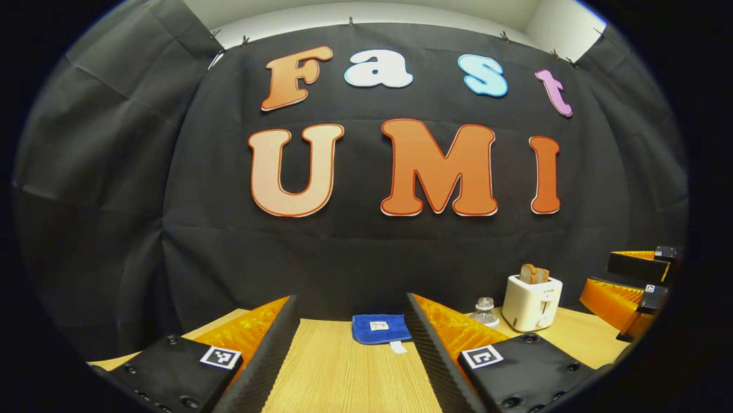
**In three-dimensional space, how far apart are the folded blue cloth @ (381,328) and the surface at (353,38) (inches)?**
46.1 inches

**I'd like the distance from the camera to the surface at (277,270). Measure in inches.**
25.2 inches

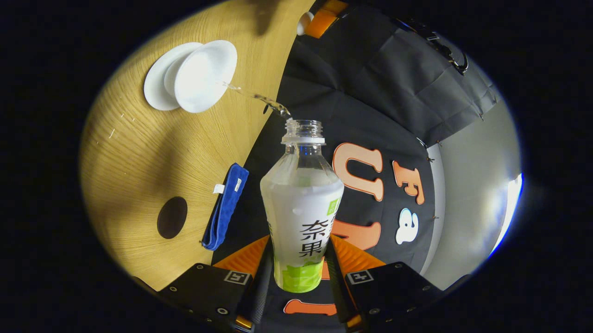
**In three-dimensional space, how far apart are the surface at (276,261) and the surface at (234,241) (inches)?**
17.3 inches

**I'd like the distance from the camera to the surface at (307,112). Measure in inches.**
26.7 inches

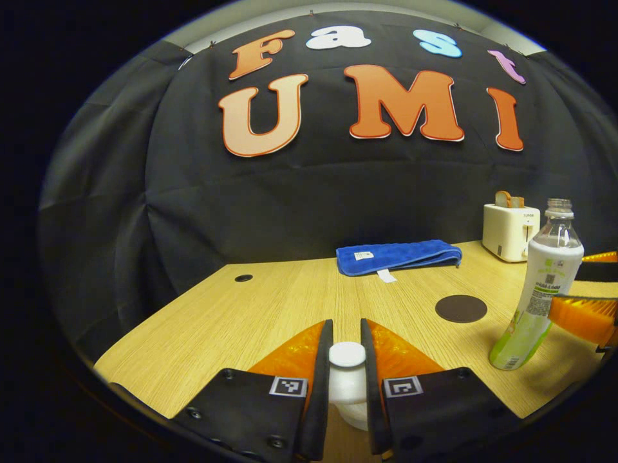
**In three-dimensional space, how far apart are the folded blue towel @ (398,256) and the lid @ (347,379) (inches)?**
19.7 inches

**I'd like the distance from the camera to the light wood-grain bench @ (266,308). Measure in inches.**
15.5 inches

